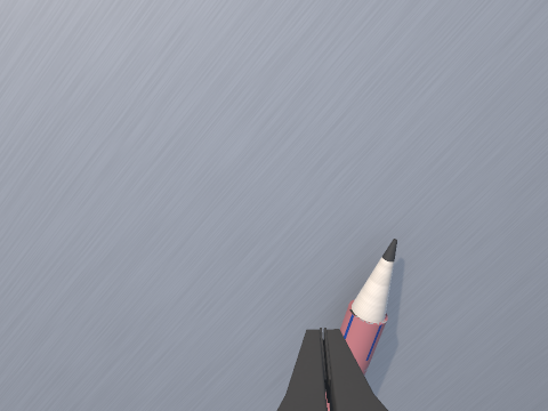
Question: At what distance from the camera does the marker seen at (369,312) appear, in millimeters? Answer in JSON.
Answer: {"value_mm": 186}

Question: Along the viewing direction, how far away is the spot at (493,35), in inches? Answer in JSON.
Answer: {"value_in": 6.2}

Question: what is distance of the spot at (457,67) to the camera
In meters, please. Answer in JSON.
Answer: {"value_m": 0.161}

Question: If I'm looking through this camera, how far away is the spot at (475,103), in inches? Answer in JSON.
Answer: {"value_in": 6.6}

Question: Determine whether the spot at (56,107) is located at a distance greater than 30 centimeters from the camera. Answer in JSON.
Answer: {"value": false}

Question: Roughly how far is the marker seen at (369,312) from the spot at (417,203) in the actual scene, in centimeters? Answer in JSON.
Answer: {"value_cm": 4.8}

